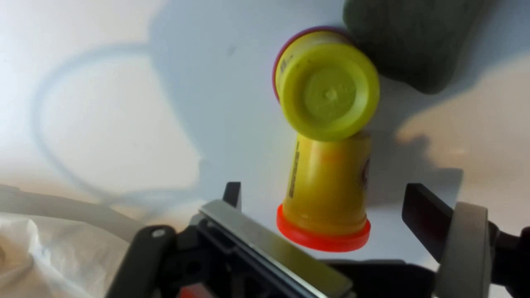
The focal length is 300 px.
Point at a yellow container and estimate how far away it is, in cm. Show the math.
Location: (324, 73)
Endpoints: (288, 122), (358, 50)
Size in pixels = √((358 - 288)² + (122 - 50)²) = 100 px
Physical size ≈ 3.8 cm
Depth = focal length · physical size / size in pixels = 300 · 3.8 / 100 = 11.4 cm
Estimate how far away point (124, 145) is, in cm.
19.6
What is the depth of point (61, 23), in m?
0.171
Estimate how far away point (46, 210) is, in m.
0.219
